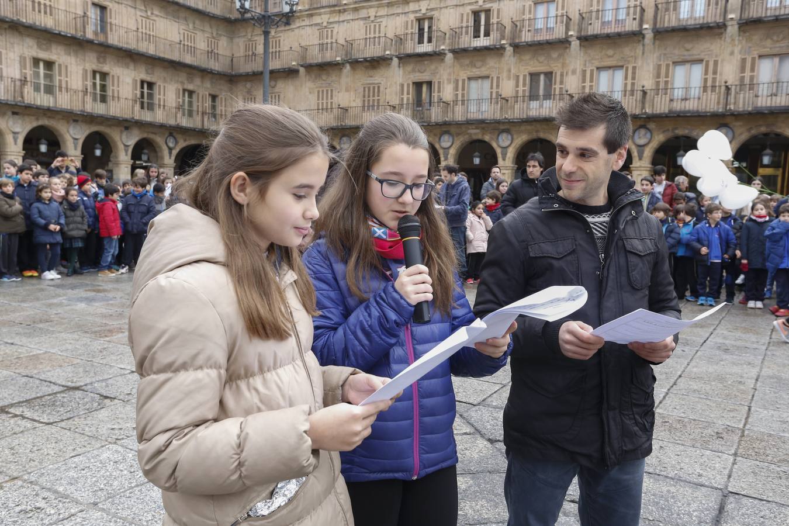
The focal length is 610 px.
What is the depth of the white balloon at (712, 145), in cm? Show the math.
Endpoints: (696, 145), (730, 145)
Real size ≈ 26.3 cm
Size in the image = 730 - 696 = 34 px
Distance from the camera = focal length · real size / size in the image = 610 · 26.3 / 34 = 471.9 cm
